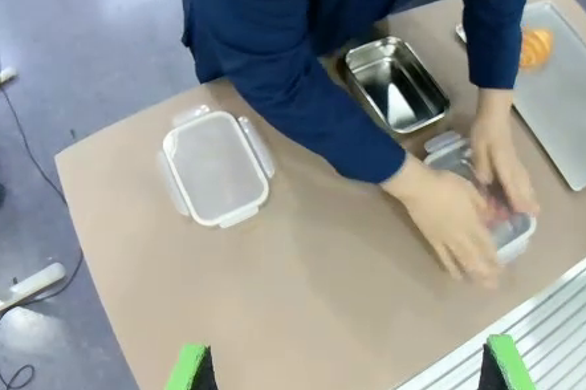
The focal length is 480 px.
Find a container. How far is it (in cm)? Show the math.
Position in the image: (389, 76)
Opposite edges: (363, 45), (424, 127)
Apparent span = sqrt((424 - 363)^2 + (127 - 45)^2) = 102 px
True span: about 18.4 cm
Distance from the camera = focal length * true span / apparent span = 480 * 18.4 / 102 = 86.6 cm
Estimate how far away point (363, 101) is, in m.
0.801
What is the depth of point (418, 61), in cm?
81.4
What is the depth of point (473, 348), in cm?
84.4
